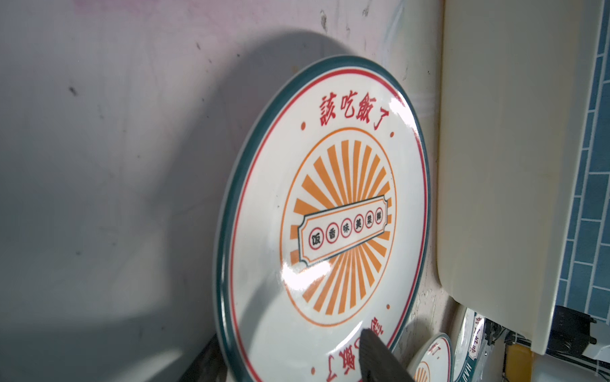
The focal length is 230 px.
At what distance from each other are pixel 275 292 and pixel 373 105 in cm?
11.2

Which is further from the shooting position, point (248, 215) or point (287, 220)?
point (287, 220)

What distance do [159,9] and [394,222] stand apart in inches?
6.88

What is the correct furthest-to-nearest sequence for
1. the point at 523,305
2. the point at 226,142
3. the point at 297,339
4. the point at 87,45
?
the point at 523,305 → the point at 297,339 → the point at 226,142 → the point at 87,45

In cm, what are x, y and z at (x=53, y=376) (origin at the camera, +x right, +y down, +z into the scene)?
(-7.2, 4.9, 5.6)

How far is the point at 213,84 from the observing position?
8.5cm

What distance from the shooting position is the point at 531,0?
0.181m

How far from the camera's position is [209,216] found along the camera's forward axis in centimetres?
8.6

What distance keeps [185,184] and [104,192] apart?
23 mm

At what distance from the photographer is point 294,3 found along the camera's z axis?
11.3cm

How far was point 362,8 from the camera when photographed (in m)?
0.148

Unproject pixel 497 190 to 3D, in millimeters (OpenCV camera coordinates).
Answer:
(163, 1, 202)

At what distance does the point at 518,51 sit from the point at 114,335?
28.6 cm

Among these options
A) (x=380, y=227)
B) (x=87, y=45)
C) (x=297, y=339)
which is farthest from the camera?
(x=380, y=227)

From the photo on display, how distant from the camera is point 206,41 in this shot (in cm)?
8.4

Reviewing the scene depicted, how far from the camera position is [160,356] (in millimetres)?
75

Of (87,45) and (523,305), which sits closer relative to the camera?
(87,45)

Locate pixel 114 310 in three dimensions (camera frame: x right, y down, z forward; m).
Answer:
(-0.061, 0.035, 0.066)

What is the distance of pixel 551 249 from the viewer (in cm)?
17.7

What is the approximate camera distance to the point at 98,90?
0.209ft

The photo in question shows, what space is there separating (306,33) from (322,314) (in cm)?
14.2

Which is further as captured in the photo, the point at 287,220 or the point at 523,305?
the point at 523,305
